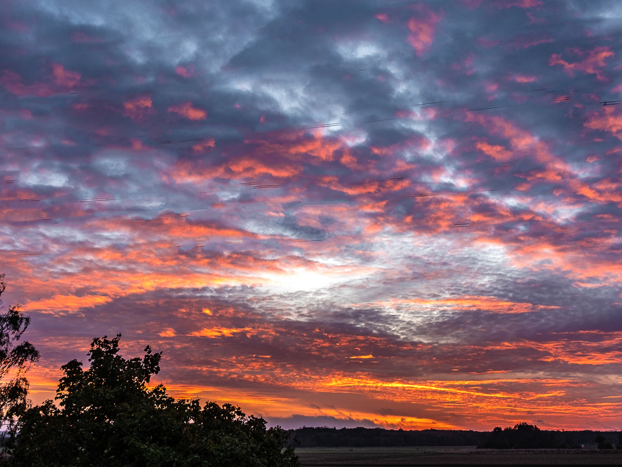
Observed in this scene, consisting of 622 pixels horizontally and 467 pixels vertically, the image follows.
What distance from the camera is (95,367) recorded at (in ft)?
77.6

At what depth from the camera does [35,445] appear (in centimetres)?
1990

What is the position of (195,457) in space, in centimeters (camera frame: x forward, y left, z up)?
(1634, 343, -654)

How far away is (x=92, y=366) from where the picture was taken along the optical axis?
23711 millimetres

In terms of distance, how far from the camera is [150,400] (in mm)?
20893

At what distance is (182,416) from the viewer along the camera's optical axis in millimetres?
19566

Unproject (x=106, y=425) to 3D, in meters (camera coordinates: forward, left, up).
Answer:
(19.14, 7.13, -6.67)

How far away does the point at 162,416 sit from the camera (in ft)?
60.5

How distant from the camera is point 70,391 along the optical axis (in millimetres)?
22366

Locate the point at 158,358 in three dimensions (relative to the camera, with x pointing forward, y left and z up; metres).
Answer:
(24.46, 6.80, -5.52)

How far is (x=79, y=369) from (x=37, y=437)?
405 cm

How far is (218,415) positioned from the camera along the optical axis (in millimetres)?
20280

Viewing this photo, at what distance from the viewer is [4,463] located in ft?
65.3

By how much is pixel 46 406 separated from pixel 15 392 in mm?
18933
